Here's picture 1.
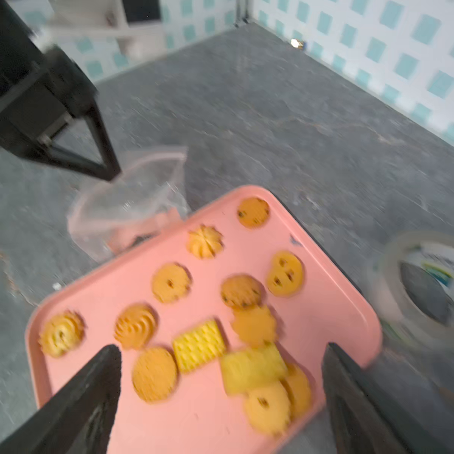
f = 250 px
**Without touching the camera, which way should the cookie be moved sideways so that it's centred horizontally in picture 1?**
right

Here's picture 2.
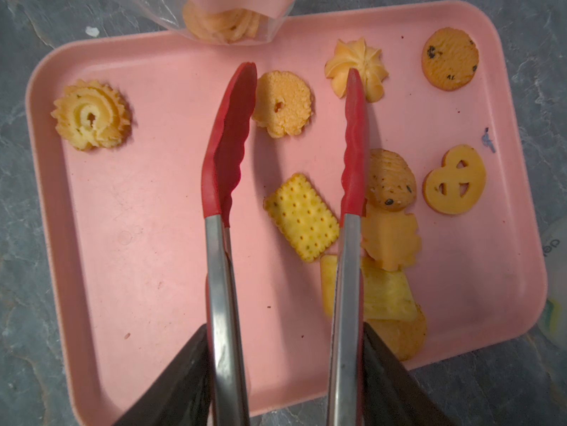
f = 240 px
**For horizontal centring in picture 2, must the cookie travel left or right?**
left

